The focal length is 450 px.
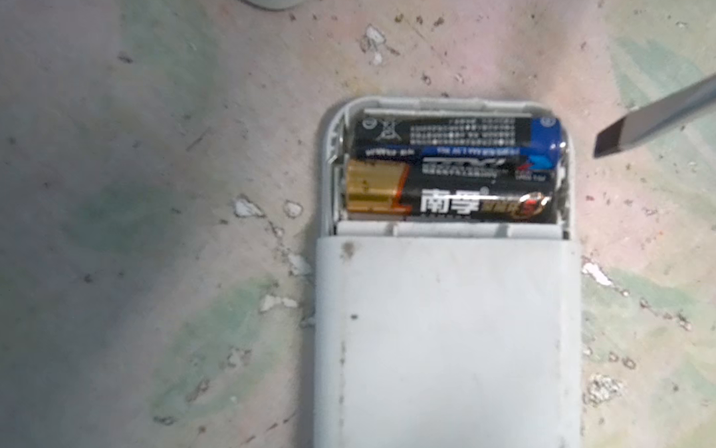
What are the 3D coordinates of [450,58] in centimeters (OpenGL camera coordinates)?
(2.3, 3.6, -11.0)

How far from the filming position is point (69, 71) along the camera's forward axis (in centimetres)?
10.9

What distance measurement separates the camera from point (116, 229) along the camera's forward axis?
105 millimetres

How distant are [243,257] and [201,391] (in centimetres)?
2.8

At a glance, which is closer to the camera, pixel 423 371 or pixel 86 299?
pixel 423 371

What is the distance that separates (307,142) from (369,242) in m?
0.030

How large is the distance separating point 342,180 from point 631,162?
0.074 m

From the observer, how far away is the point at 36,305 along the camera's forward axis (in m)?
0.103

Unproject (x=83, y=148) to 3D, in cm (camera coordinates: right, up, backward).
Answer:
(-5.4, 1.3, -10.7)

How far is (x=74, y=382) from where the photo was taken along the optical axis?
0.332ft

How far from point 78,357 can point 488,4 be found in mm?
117

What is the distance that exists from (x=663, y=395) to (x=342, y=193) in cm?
9.3

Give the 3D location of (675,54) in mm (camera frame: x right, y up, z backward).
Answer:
(85, 42, -110)

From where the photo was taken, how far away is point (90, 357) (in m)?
0.102

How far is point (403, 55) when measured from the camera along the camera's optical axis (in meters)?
0.110

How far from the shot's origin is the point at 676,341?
0.100 m

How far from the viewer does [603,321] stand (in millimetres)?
101

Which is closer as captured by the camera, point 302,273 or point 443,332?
point 443,332

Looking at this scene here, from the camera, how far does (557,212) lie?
9.1cm

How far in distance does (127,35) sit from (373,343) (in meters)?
0.080
